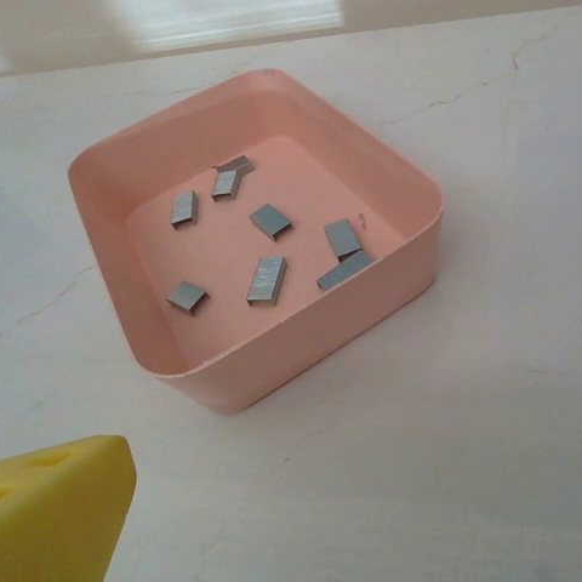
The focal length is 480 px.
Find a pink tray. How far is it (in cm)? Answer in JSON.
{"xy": [324, 170], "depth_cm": 27.5}
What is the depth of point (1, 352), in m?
0.236
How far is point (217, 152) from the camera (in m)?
0.298
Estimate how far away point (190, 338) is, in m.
0.218
